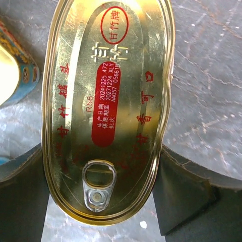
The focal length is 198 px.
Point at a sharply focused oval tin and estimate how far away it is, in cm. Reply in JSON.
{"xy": [108, 101], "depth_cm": 11.2}
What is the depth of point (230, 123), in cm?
17.6
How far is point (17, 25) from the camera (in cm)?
15.8
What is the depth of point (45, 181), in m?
0.121
